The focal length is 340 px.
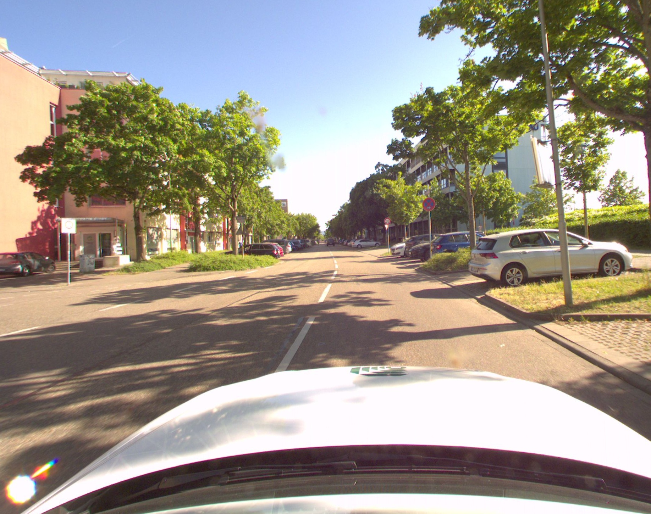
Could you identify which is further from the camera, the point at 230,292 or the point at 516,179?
the point at 516,179

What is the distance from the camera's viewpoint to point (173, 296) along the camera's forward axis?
1132 cm

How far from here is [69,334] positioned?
277 inches

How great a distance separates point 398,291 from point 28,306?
10687 mm

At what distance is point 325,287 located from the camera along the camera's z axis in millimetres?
10828

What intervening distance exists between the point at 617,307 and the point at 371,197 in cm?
4523

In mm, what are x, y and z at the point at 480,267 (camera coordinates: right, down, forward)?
(4175, 292, 8733)

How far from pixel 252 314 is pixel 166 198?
19.6 meters

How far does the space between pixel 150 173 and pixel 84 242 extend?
630 inches

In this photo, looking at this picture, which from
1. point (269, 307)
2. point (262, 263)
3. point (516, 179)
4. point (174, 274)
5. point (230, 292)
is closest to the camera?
point (269, 307)

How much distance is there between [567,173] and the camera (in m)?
13.3

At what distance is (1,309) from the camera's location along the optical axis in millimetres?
11241

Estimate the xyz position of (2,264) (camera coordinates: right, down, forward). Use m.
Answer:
(-17.74, 0.30, 22.12)

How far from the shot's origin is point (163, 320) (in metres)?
7.71

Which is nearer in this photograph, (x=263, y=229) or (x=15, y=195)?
(x=15, y=195)

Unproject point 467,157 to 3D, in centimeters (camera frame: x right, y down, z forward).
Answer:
(625, -429, 1408)

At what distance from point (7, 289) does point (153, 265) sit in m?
6.42

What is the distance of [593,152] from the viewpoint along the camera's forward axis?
42.9 feet

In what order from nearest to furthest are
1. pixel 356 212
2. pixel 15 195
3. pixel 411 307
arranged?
1. pixel 411 307
2. pixel 15 195
3. pixel 356 212

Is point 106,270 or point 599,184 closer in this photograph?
point 599,184

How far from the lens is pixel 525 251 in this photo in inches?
327

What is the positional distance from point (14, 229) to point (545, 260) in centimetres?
3350

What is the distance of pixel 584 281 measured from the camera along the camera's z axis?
728cm
